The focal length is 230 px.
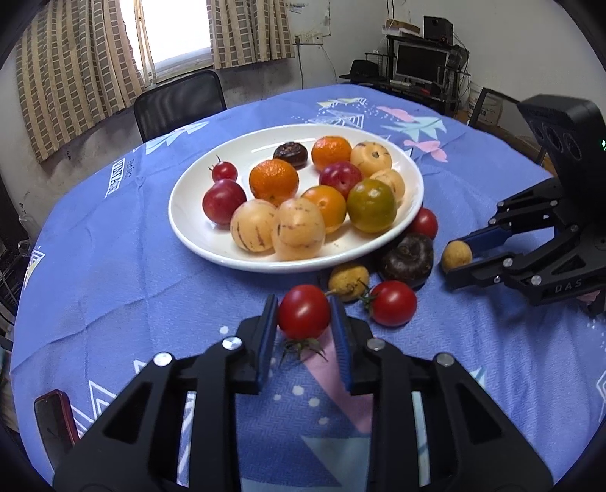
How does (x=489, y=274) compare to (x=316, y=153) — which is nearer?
(x=489, y=274)

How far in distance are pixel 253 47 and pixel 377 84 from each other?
2.580 ft

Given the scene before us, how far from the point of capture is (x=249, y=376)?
0.067 meters

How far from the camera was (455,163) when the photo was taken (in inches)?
10.97

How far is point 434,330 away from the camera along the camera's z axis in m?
0.130

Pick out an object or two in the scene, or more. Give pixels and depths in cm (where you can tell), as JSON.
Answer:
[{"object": "tomato", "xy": [303, 310], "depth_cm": 11.2}, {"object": "plate", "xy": [212, 242]}]

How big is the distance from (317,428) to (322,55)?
1.752 m

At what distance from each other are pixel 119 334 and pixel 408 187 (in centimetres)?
29.1

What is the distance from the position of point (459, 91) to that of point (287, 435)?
1.801m

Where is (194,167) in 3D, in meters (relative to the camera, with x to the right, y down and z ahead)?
(-0.130, -0.088, 0.248)

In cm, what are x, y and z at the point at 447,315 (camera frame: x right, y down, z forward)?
(10.3, 5.3, 13.6)

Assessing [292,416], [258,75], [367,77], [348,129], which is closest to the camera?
[292,416]

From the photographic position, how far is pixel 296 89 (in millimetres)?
1289

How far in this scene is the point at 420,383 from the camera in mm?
62

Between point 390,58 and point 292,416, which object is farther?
point 390,58

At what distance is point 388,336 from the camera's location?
13.5 cm

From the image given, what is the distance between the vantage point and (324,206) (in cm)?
16.6

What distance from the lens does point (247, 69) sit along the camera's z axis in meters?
1.054
